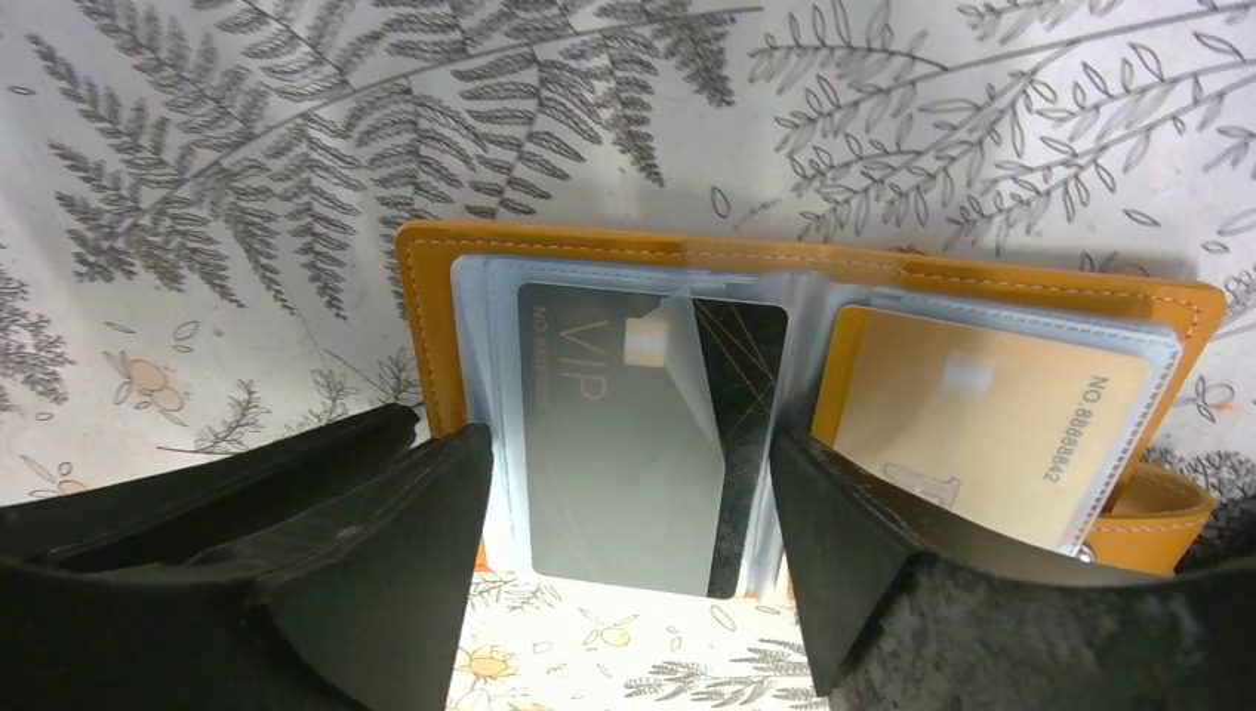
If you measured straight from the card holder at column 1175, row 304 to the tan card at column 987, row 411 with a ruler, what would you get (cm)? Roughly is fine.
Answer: 4
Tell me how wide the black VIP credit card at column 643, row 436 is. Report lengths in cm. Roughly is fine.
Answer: 5
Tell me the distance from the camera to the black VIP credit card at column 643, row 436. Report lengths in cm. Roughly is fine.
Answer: 14
